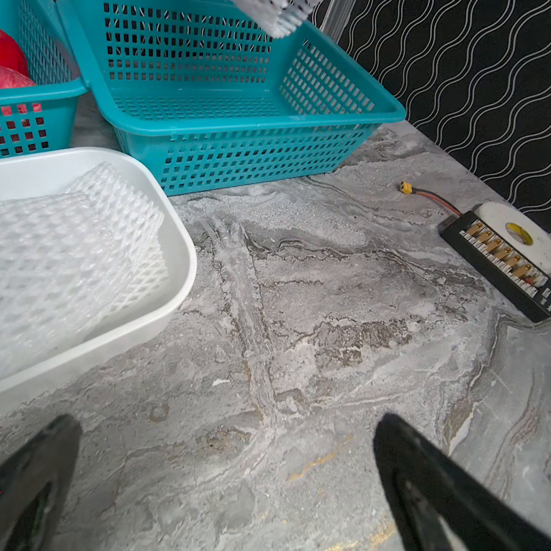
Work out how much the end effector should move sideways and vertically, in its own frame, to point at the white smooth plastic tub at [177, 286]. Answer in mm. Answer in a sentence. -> The sideways and vertical offset from the gripper's axis to the white smooth plastic tub at [177, 286] is 38 mm left and 29 mm down.
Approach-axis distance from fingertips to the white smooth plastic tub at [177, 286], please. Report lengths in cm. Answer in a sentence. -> Along the gripper's pointing direction, the white smooth plastic tub at [177, 286] lies ahead of the fingertips by 12.9 cm.
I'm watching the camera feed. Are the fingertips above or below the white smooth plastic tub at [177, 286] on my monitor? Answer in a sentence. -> The fingertips appear below the white smooth plastic tub at [177, 286] in the photo.
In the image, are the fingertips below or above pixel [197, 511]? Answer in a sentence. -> The fingertips appear above pixel [197, 511] in the image.
